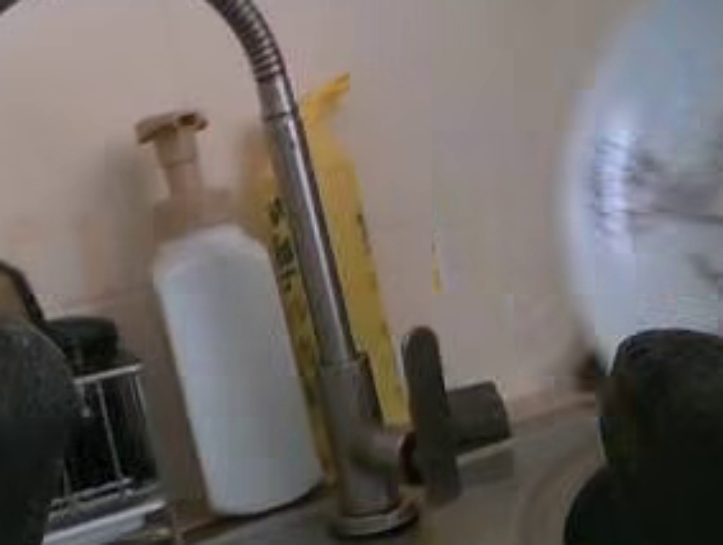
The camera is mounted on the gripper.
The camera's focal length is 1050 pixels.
Question: Has the surface at column 261, row 431 got more than 70 cm of space between it and the camera? Yes or no?
Answer: No

Question: Has the surface at column 379, row 367 got more than 30 cm of space between it and the camera? Yes or no?
Answer: Yes

Question: Has the surface at column 261, row 482 got more than 33 cm of space between it and the camera? Yes or no?
Answer: Yes

Question: Has the surface at column 616, row 67 got more than 50 cm of space between it and the camera? Yes or no?
Answer: No

Question: Has the surface at column 213, row 446 got more than 20 cm of space between it and the camera? Yes or no?
Answer: Yes

Question: Has the surface at column 162, row 530 got more than 32 cm of space between it and the camera? Yes or no?
Answer: Yes

